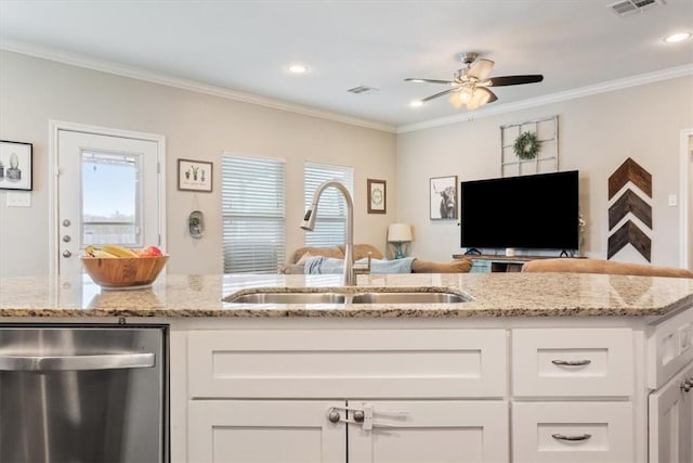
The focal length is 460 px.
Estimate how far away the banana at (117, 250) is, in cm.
166.8
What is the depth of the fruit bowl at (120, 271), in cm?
160.2
